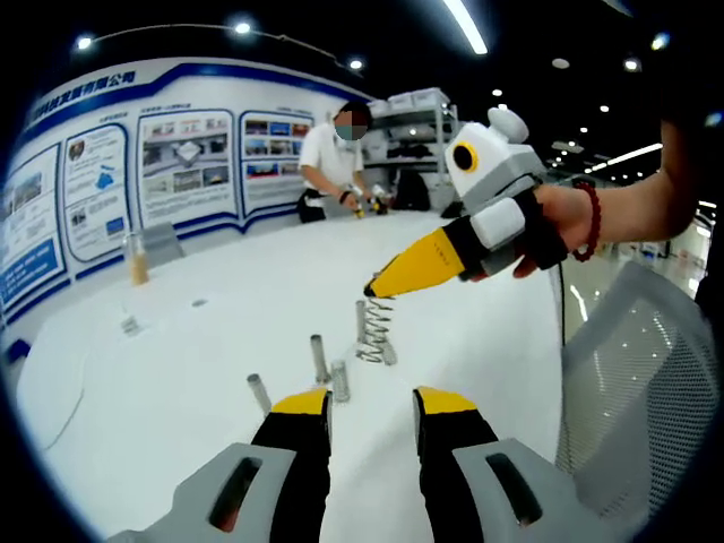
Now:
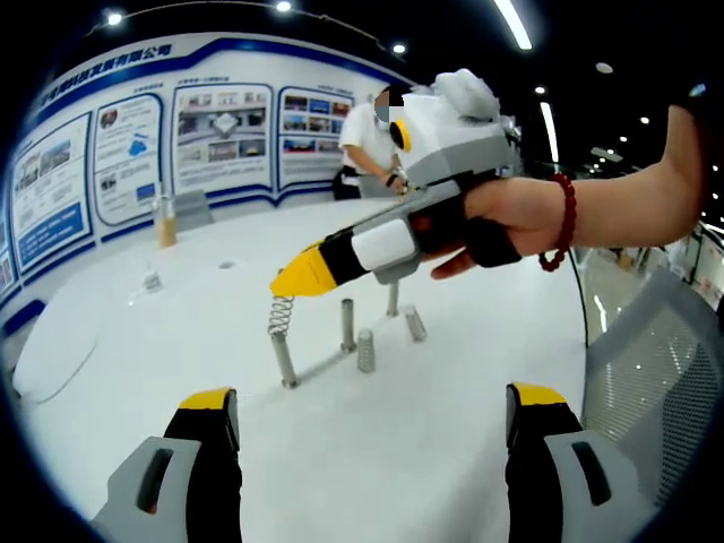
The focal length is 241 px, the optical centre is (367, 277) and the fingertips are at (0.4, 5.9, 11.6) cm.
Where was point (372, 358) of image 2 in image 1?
[347, 386]
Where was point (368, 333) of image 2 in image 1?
[340, 363]
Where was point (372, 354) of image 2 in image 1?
[347, 383]
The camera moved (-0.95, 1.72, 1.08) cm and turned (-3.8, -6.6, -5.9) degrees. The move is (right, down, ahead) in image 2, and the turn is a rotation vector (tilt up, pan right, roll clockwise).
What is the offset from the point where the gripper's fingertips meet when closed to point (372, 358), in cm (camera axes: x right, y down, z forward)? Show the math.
In image 1: (347, 386)
Lens distortion: small
Without the rotation = (347, 386) rotated by (3.8, 6.6, 5.9) degrees = (365, 366)
Shift in y = 366 - 358 = 8 px, too small to triangulate
Estimated depth ≈ 22.9 cm
Right of the camera ≈ 0.5 cm
Down from the camera ≈ 8.0 cm
Offset = (right, down, depth) - fingertips = (0.5, 8.0, 22.9) - (0.4, 5.9, 11.6) = (0.1, 2.1, 11.3) cm
Between the fingers? no
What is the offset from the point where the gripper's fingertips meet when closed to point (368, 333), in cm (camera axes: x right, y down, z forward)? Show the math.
In image 1: (340, 363)
Lens distortion: too large to triangulate
Estimated depth ≈ 25.7 cm
Right of the camera = (x - centre x) × depth / focal length = (368 - 367) × 25.7 / 241 = 0.1 cm
Down from the camera = (y - centre y) × depth / focal length = (333 - 277) × 25.7 / 241 = 6.0 cm
Offset = (right, down, depth) - fingertips = (0.1, 6.0, 25.7) - (0.4, 5.9, 11.6) = (-0.3, 0.1, 14.1) cm
Between the fingers? no
